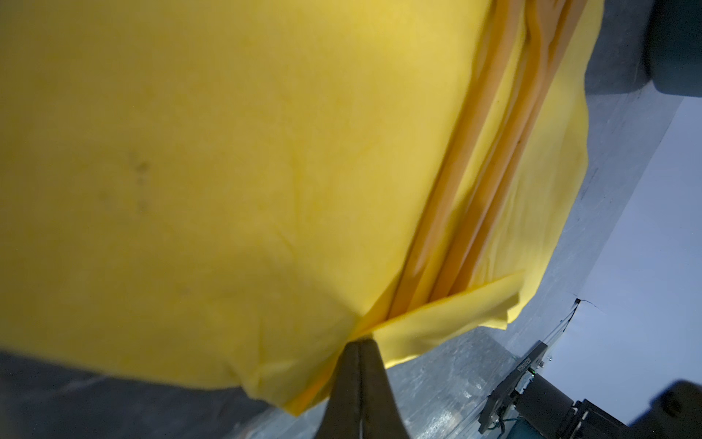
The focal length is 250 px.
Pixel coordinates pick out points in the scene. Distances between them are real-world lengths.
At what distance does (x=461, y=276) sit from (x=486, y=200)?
34 mm

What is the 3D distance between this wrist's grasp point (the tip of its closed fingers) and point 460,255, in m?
0.06

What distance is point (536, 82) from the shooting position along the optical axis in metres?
0.09

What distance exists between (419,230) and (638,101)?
28.9 centimetres

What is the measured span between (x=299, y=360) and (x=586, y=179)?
26.7 centimetres

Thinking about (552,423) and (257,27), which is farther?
(552,423)

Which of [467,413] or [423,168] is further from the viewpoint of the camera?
[467,413]

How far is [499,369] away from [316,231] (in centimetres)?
32.9

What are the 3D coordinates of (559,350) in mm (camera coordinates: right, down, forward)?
(505, 311, 609)

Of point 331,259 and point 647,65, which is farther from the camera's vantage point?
point 647,65

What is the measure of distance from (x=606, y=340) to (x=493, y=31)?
751mm

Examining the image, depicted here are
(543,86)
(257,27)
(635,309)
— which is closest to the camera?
(257,27)

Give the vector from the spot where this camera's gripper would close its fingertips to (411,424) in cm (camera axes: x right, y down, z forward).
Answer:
(4.0, 8.5, 7.8)

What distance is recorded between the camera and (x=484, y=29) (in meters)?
0.07

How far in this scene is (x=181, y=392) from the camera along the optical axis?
0.204ft

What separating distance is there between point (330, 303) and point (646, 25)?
0.871 ft

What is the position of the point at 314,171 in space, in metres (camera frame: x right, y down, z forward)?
(-0.010, -0.010, 0.060)

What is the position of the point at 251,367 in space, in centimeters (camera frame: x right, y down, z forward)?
(-2.9, 3.9, 6.8)

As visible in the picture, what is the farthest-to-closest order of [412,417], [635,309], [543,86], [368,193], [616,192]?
[635,309], [616,192], [412,417], [543,86], [368,193]

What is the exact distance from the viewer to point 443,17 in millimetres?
64

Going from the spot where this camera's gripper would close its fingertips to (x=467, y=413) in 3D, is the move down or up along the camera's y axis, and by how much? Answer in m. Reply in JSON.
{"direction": "down", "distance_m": 0.149}

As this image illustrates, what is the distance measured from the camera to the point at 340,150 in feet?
0.20

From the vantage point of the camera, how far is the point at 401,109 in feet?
0.22

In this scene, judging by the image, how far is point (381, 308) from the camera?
9.4 centimetres

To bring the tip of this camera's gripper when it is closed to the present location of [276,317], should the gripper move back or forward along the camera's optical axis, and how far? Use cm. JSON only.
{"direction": "back", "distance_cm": 2.6}

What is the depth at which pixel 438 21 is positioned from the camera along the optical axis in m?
0.06

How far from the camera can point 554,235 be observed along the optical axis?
0.575 feet
